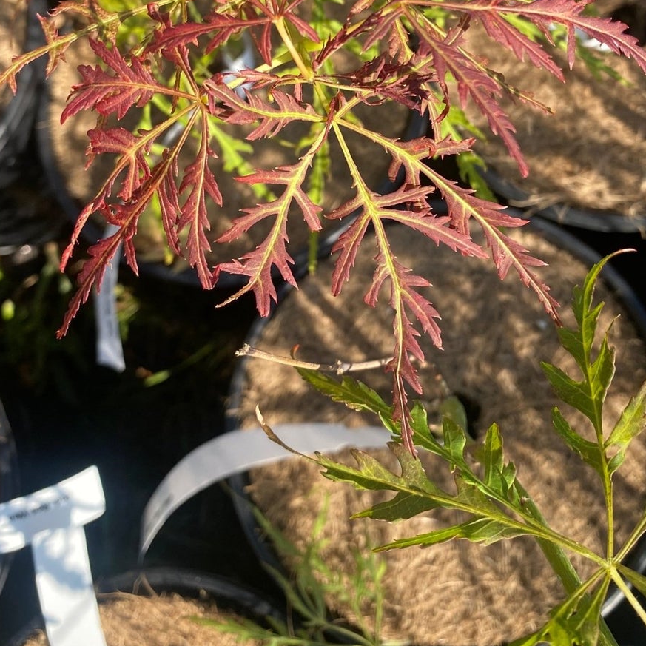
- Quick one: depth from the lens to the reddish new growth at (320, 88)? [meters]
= 0.410
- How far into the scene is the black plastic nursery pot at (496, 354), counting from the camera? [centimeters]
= 57.1
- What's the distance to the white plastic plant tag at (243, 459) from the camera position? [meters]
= 0.497
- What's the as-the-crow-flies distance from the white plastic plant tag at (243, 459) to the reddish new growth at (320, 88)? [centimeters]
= 15.8
